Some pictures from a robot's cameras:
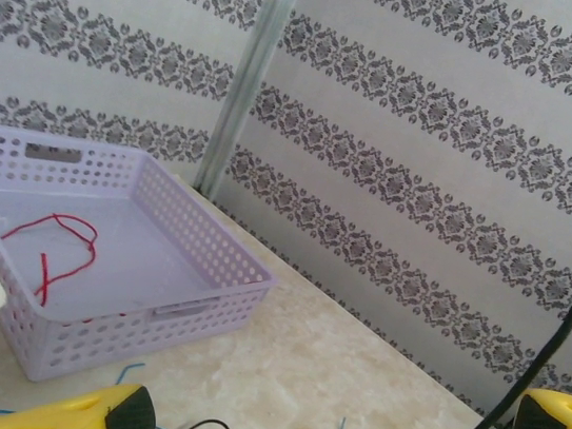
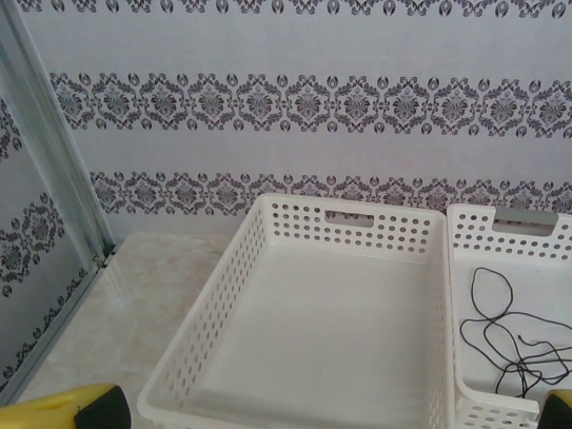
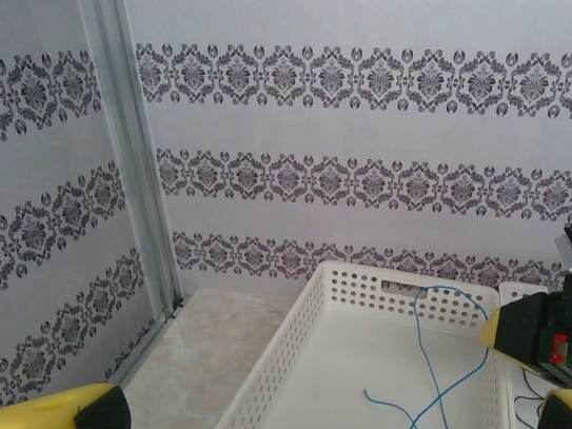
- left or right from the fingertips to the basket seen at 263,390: left
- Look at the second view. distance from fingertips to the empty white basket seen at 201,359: 37.2 cm
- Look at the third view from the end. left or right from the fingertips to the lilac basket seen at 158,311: left
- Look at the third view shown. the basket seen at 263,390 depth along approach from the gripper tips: 27.5 cm
